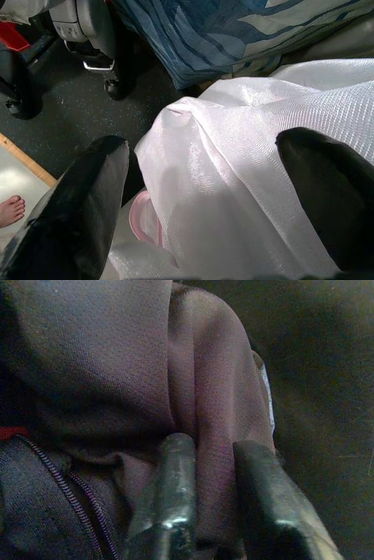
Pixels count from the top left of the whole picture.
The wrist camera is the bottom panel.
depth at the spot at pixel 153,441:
0.101 metres
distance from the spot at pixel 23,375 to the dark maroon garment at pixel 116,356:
0.035 metres
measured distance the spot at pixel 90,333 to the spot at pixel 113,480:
0.059 metres
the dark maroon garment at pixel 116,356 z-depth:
0.084 metres
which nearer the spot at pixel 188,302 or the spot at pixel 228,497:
the spot at pixel 228,497
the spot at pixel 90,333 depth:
0.080 metres
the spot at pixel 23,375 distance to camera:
0.083 metres
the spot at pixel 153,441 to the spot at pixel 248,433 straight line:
0.043 metres
